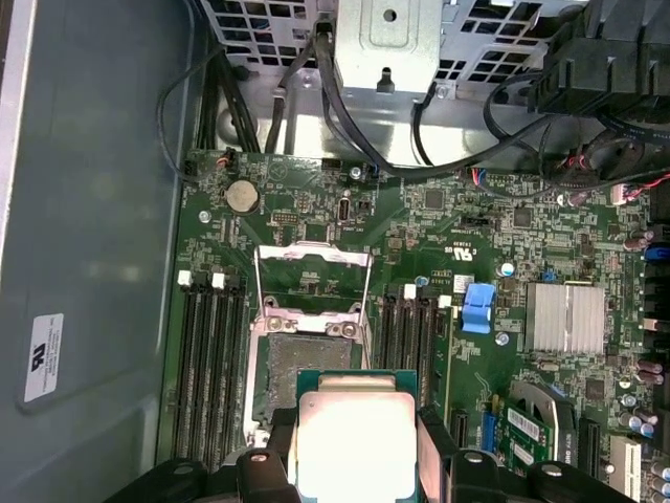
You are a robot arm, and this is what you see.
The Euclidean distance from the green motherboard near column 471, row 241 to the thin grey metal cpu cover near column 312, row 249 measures 102 mm.
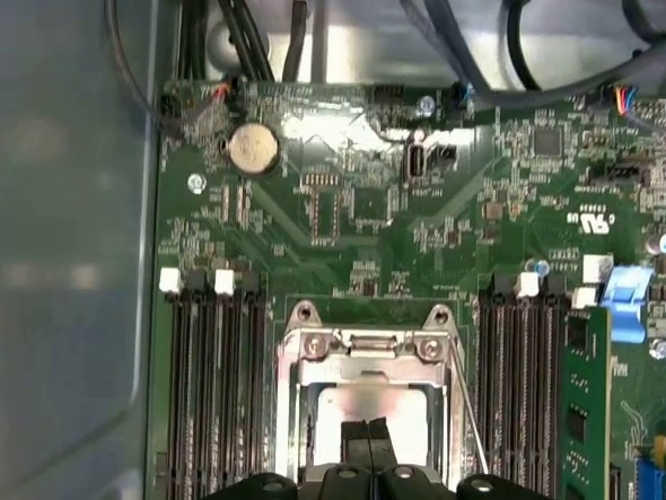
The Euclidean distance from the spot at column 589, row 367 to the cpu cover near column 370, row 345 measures 80 mm.
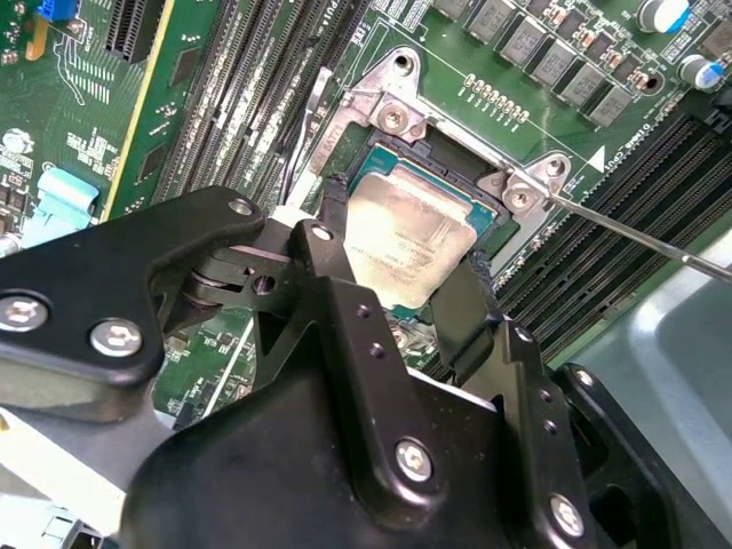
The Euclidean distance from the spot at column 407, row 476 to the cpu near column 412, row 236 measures 95 mm.
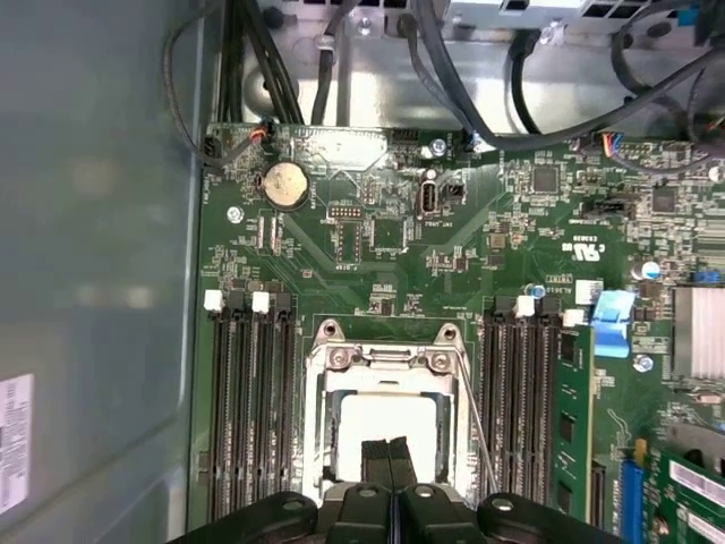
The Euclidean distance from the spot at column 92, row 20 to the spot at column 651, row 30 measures 252 mm.
